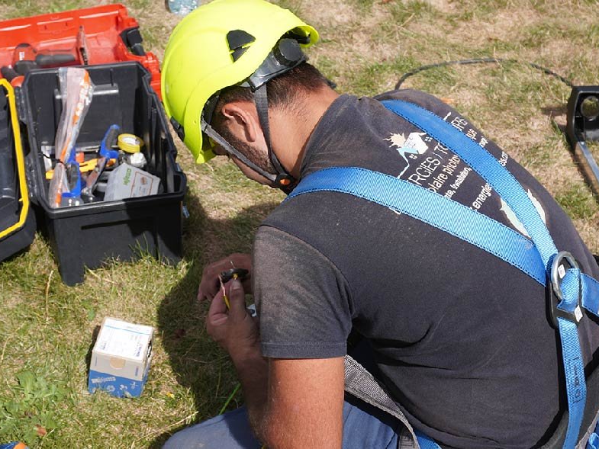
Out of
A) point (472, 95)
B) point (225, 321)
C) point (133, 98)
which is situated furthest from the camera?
point (472, 95)

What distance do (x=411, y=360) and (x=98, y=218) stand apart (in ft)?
6.37

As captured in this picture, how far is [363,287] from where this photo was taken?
188cm

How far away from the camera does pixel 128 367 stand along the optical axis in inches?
121

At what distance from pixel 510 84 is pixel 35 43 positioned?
11.2 feet

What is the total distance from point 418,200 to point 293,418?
69 cm

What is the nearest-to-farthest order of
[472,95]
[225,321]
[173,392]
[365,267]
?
1. [365,267]
2. [225,321]
3. [173,392]
4. [472,95]

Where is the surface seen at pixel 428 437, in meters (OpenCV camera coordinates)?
(0.40, 0.65, 2.18)

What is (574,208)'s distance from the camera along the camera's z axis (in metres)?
4.33

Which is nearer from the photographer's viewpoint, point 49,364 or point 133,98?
point 49,364

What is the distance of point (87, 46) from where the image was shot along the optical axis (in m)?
5.00

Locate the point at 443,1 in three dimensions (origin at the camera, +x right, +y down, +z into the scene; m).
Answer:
(1.26, -1.95, 6.21)

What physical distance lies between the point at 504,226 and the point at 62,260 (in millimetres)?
2397

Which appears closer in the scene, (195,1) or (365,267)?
(365,267)

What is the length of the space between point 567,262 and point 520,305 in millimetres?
217

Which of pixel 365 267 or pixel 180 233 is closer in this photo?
pixel 365 267

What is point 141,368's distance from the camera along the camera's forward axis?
3.07 meters

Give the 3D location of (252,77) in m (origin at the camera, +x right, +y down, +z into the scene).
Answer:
(-0.14, -0.44, 2.14)

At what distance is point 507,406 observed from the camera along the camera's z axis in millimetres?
2024

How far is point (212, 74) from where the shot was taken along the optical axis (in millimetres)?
2189

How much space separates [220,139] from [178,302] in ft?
5.09

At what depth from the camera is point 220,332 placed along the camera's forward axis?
97.9 inches

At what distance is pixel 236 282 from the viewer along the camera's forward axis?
2.59 m
